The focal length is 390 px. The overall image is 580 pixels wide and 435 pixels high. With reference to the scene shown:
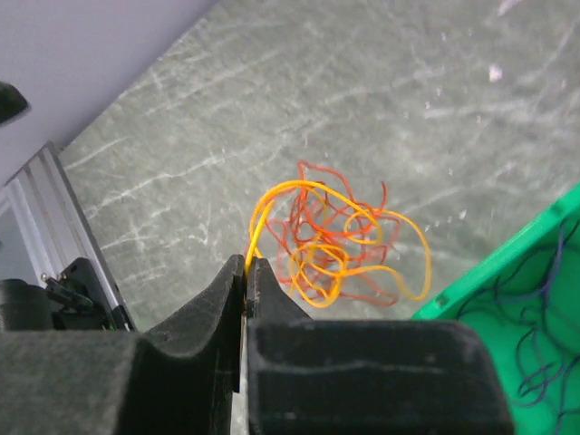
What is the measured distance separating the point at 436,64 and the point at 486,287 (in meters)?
0.214

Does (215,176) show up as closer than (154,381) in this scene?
No

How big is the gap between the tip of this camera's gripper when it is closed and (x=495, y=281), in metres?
0.241

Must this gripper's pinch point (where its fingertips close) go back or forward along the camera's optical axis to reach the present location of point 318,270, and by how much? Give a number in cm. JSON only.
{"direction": "forward", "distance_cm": 21.7}

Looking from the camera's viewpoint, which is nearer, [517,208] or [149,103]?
[517,208]

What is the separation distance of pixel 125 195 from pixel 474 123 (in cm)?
38.7

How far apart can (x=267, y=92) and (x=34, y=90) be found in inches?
11.72

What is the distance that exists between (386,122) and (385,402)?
0.381 metres

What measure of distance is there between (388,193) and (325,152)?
7.6 centimetres

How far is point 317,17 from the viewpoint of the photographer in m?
0.446

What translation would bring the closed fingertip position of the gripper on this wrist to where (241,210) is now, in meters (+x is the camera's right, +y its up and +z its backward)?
(-0.036, 0.025, -0.263)

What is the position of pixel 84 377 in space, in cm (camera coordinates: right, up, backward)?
(-1.6, -1.3, -3.0)

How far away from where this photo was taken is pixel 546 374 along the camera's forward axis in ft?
0.955

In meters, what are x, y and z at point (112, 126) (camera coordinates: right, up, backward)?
(-0.237, 0.121, -0.508)

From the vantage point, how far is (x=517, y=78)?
1.175 feet

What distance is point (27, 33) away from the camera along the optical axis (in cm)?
41.9

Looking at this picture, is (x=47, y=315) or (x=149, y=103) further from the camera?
(x=149, y=103)

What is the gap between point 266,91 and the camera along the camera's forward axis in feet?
1.448

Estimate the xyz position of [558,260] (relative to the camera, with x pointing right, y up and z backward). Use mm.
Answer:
(191, -31, -290)

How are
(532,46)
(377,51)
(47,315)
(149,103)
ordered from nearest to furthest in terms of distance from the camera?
1. (47,315)
2. (532,46)
3. (377,51)
4. (149,103)

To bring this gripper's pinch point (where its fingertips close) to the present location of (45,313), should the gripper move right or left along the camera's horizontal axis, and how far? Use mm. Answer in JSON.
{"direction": "left", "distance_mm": 198}

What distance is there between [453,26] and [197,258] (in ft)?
1.138

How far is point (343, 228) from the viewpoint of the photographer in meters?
0.371

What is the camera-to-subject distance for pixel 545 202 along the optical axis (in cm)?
32.6

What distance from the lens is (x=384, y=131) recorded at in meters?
0.385

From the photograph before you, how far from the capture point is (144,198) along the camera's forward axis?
45.8 centimetres

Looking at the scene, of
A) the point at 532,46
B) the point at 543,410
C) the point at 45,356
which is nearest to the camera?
the point at 45,356
